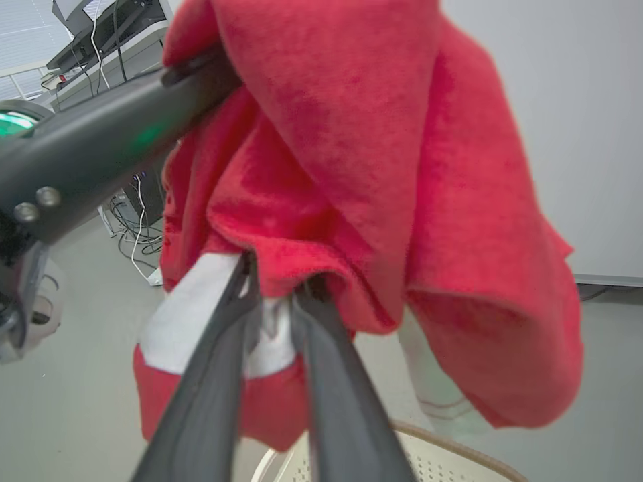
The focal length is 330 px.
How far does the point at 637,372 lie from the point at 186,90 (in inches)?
30.11

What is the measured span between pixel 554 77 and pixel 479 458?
1.715 ft

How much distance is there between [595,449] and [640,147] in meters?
0.438

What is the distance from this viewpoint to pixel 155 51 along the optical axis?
905 mm

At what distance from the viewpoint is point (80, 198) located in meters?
0.078

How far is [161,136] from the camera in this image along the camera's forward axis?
84mm

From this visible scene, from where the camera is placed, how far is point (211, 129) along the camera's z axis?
0.091 meters

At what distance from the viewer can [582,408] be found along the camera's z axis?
1.763 feet

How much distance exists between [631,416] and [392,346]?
0.372m

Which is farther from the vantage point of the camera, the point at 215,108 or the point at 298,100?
the point at 215,108

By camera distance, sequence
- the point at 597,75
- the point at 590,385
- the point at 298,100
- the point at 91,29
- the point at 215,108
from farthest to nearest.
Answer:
the point at 91,29, the point at 590,385, the point at 597,75, the point at 215,108, the point at 298,100

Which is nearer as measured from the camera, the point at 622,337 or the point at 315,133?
the point at 315,133

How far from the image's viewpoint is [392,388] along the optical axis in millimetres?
635

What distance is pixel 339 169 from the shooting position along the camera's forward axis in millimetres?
78

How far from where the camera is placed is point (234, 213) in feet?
0.295

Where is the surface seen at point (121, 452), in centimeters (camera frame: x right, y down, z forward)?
(-42.4, 45.3, 63.7)

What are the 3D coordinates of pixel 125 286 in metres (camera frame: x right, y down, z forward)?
(-0.815, 0.193, 1.268)
